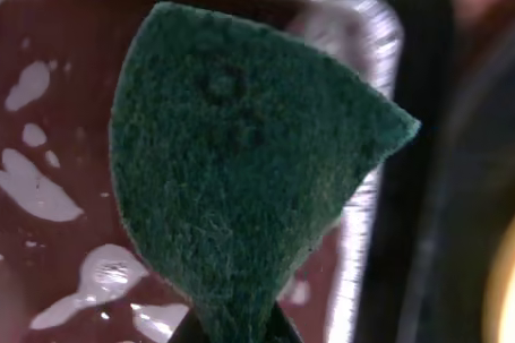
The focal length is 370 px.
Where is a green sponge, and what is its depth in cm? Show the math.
Location: (256, 130)
Edge pixels: (114, 117), (314, 245)
Size in pixels = sqrt((314 - 114)**2 + (245 - 117)**2) = 237 px
Actual size ~ 5.5 cm
Depth = focal length * actual size / size in pixels = 370 * 5.5 / 237 = 8.6 cm
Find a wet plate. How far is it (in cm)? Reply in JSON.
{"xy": [46, 314], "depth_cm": 14.3}
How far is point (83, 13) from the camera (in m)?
0.127
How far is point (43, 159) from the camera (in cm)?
13.4
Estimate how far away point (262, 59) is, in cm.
8.2
